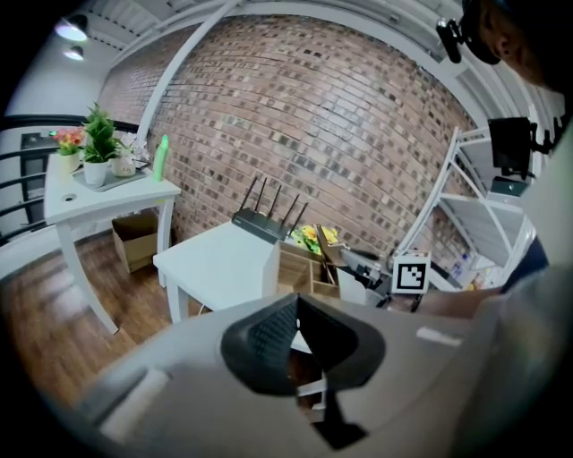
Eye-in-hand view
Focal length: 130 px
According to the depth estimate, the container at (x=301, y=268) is 14.3in from the camera.
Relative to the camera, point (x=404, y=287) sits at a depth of 7.2in.
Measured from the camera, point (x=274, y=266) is 12.2in away.
